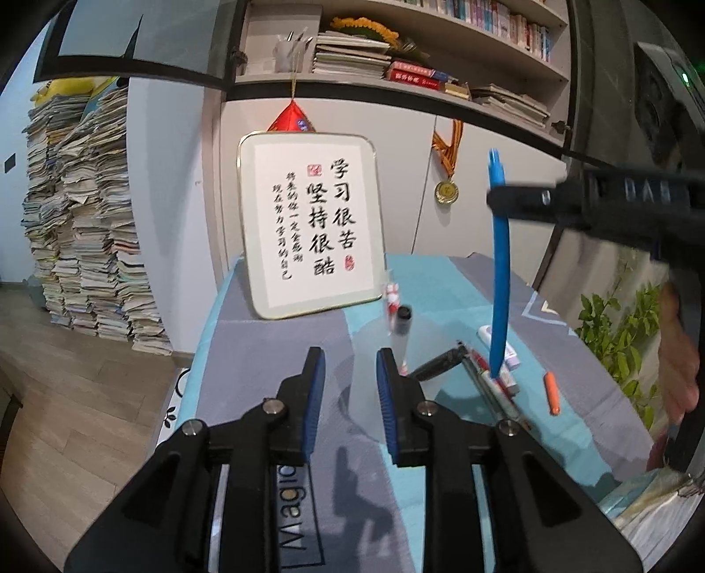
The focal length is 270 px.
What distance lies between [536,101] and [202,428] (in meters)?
1.121

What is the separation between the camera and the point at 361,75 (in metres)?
0.519

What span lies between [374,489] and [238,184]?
345 mm

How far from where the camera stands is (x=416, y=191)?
65.1cm

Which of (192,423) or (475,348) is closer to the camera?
(192,423)

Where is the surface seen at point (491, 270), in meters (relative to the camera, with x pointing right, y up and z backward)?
(0.294, 0.036, -0.527)

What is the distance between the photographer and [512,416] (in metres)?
0.223

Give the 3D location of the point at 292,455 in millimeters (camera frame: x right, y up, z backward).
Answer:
(-17, -47, -64)

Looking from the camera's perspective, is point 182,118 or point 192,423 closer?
point 192,423

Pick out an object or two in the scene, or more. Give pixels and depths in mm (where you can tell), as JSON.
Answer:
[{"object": "frosted cup", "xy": [368, 367]}, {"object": "table", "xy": [440, 282], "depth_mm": 455}, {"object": "orange marker", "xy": [552, 392], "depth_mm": 245}, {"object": "framed calligraphy board", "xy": [309, 220], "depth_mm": 332}, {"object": "black-capped pen", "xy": [403, 329]}]

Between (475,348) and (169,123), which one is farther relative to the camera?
(169,123)

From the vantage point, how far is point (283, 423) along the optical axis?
73 mm

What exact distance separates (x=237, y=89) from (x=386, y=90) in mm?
360

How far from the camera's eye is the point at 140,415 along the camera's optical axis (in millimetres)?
599

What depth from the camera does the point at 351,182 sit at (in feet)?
1.146

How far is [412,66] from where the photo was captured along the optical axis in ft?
1.583

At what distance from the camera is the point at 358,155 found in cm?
34.8

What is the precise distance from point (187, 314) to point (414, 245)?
69.9 cm
